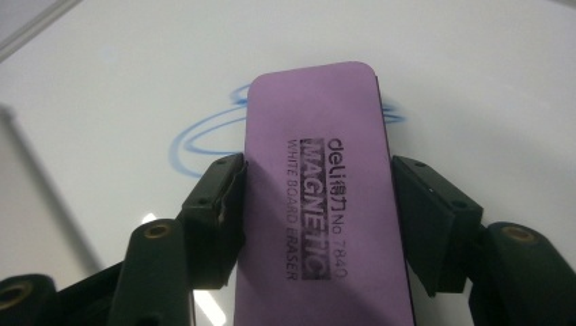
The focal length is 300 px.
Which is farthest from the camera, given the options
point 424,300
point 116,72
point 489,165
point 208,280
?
point 116,72

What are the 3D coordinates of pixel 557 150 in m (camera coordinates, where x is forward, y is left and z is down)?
(0.114, -0.105, -0.005)

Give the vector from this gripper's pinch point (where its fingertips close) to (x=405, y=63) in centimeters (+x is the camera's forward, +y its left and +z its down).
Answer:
(3.0, -4.8, -5.5)

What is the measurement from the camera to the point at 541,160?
113 millimetres

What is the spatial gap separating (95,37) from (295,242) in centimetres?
20.9

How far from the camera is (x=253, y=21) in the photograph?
0.175 m

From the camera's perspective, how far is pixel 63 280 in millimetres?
132

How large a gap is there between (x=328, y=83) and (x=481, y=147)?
0.071 m

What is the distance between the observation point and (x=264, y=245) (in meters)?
0.085

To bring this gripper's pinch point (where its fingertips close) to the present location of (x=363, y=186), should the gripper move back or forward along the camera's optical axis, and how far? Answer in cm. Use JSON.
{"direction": "back", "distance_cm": 2.6}

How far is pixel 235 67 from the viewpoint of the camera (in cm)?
16.3

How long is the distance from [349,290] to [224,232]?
0.036 m

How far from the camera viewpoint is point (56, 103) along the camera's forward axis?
0.598 feet

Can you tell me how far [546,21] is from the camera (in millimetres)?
135

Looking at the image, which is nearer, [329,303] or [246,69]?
[329,303]

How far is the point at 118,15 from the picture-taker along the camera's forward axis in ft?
0.674

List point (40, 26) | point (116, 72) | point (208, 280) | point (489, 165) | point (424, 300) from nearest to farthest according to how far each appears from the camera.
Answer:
point (208, 280)
point (424, 300)
point (489, 165)
point (116, 72)
point (40, 26)

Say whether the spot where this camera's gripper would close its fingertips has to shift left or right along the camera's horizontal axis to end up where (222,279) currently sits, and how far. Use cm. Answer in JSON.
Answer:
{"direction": "left", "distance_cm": 2.5}

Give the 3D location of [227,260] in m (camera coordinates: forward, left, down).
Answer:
(0.076, 0.016, 0.025)

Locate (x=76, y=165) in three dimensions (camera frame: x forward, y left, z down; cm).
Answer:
(15.9, 11.5, 0.1)

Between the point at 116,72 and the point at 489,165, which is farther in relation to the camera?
the point at 116,72

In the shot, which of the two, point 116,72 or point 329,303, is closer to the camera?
point 329,303

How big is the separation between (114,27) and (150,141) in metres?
0.104

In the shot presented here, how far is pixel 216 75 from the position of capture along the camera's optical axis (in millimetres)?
164

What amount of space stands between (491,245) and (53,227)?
17.9 centimetres

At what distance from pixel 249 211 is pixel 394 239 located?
42 millimetres

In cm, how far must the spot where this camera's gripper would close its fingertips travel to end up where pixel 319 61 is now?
7.2
